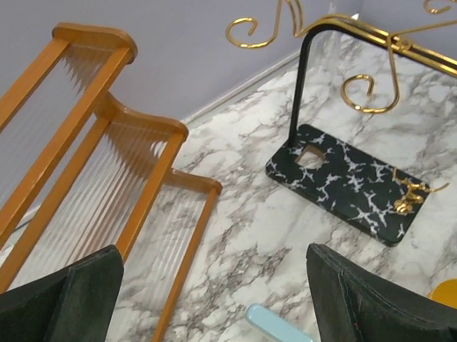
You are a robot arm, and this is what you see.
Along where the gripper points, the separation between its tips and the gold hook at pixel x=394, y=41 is 308 mm.
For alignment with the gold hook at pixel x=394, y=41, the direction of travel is right.
